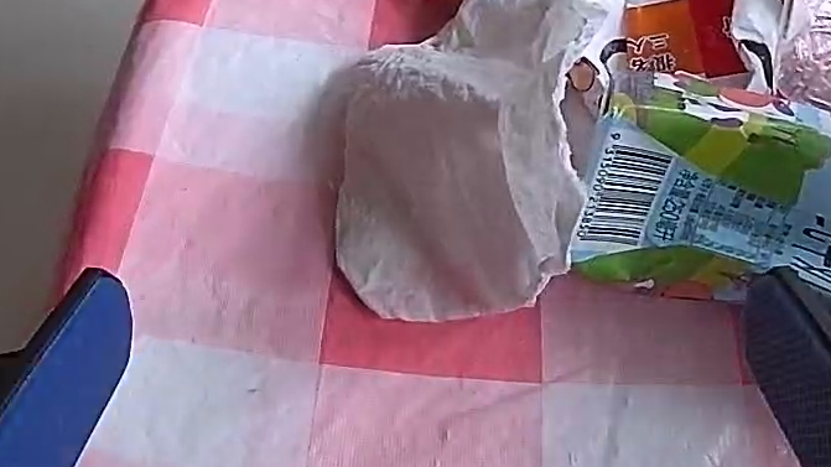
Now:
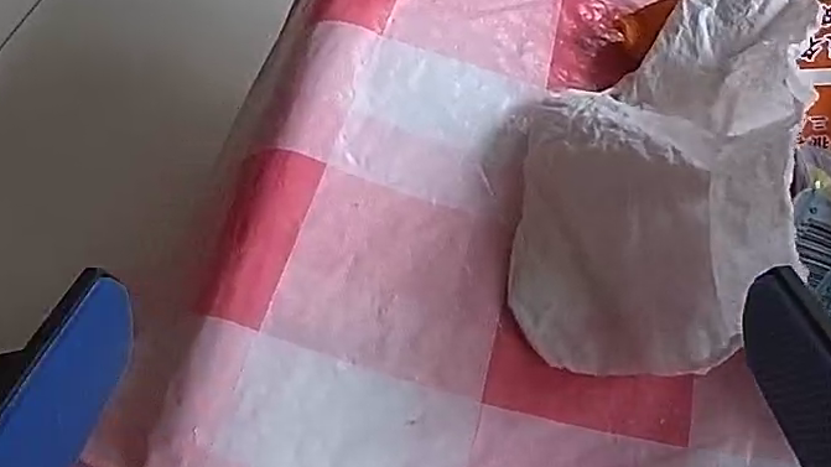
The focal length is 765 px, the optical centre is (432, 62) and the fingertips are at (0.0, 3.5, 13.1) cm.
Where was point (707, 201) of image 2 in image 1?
[498, 132]
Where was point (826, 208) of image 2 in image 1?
[631, 132]
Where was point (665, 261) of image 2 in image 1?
[479, 200]
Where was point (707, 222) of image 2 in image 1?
[502, 154]
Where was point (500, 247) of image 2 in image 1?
[326, 209]
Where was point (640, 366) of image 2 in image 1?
[476, 307]
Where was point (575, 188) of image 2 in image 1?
[388, 141]
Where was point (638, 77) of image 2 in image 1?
[457, 23]
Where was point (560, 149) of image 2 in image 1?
[369, 105]
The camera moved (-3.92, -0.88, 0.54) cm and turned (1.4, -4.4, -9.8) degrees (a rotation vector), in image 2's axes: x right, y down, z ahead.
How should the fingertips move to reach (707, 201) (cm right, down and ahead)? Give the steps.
Match in image 1: (498, 132)
Lens distortion: too large to triangulate
Depth ≈ 16.8 cm
Right of the camera ≈ 6.4 cm
Down from the camera ≈ 3.2 cm
Offset = (right, down, depth) - fingertips = (6.4, 3.2, 16.8) - (0.0, 3.5, 13.1) = (6.4, -0.3, 3.7) cm
Would the fingertips close on that exact spot? no
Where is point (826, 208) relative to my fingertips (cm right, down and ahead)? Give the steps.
Match in image 1: (631, 132)
Lens distortion: too large to triangulate
Depth ≈ 16.1 cm
Right of the camera ≈ 9.3 cm
Down from the camera ≈ 3.5 cm
Offset = (right, down, depth) - fingertips = (9.3, 3.5, 16.1) - (0.0, 3.5, 13.1) = (9.3, 0.0, 3.0) cm
Would the fingertips close on that exact spot? no
